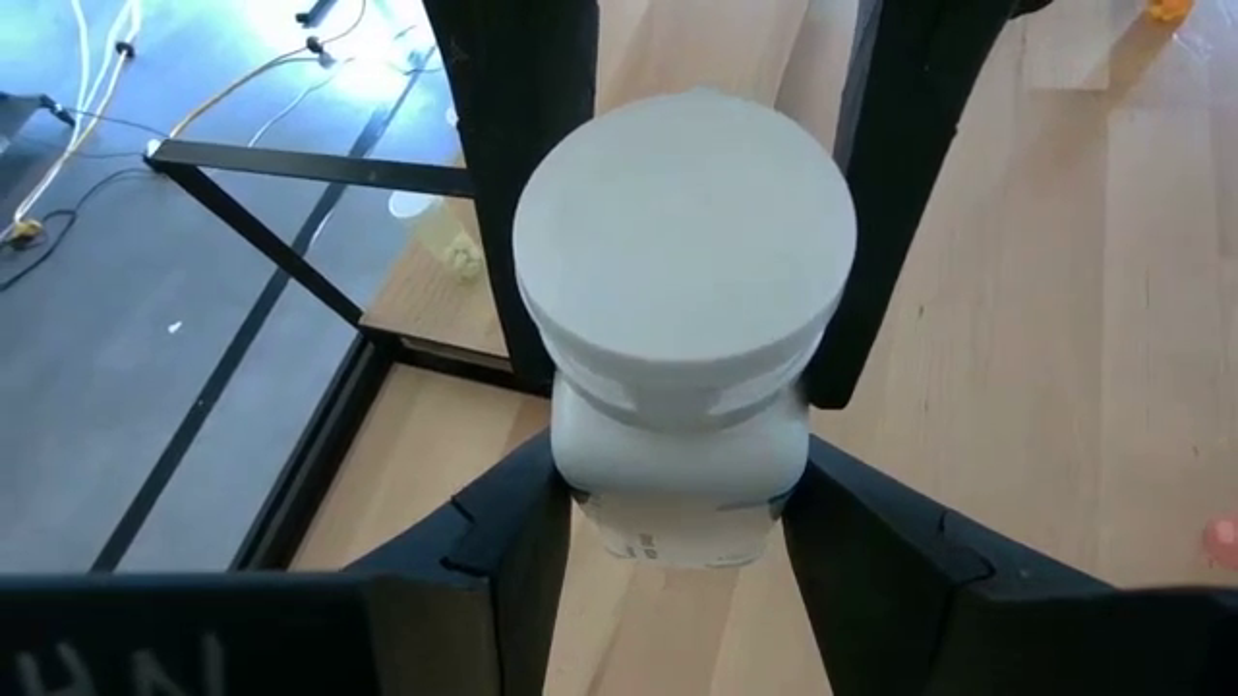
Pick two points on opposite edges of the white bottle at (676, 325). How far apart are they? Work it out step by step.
Actual span ≈ 3.3 cm
Edge pixels: (522, 290), (812, 357)
Span in pixels = √((812 - 522)² + (357 - 290)²) = 298 px
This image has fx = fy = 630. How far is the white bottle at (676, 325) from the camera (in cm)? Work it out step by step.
Depth = focal length · actual span / span in pixels = 630 · 3.3 / 298 = 7.0 cm
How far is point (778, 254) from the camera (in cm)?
6.6
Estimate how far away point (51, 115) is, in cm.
242.3
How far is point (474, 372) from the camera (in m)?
0.373
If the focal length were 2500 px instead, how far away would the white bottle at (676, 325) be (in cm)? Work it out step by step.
Depth = focal length · actual span / span in pixels = 2500 · 3.3 / 298 = 27.7 cm
